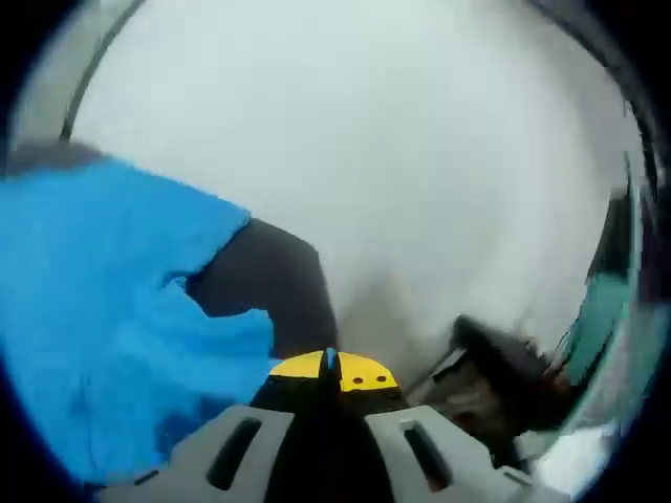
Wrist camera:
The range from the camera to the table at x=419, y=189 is 621 mm.
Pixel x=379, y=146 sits 565 mm from the camera.
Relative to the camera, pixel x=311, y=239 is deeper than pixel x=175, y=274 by 427 mm.
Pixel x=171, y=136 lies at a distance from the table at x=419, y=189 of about 771 mm.
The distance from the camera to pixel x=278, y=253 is 435 mm.
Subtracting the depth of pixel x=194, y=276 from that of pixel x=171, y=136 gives 234 mm.
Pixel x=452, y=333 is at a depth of 856 mm.
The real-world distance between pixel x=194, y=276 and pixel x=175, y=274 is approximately 25 mm.
